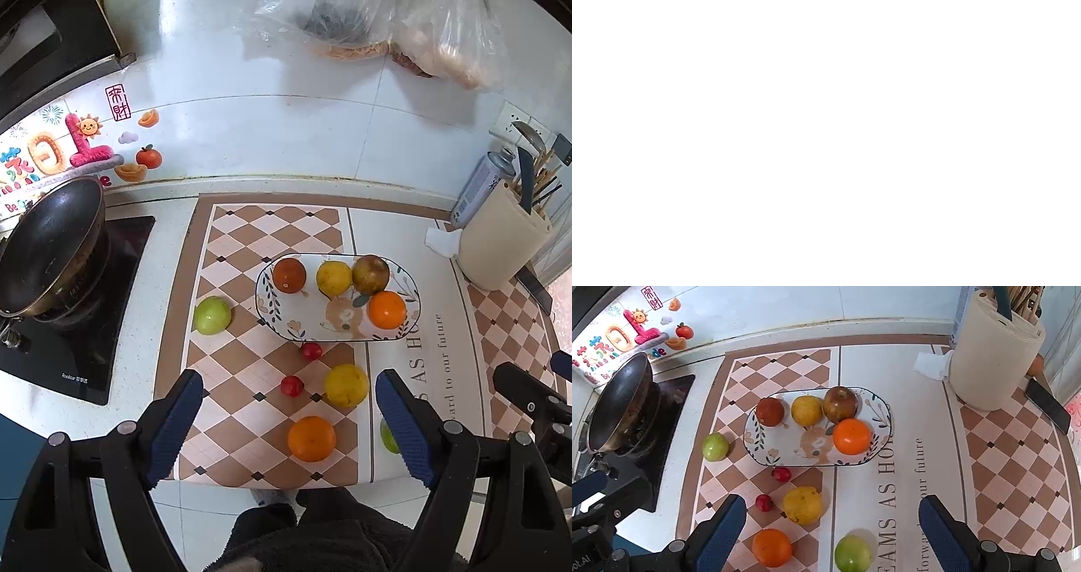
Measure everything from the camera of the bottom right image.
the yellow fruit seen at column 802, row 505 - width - 6.2 centimetres
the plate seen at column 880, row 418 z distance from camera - 42.0 centimetres
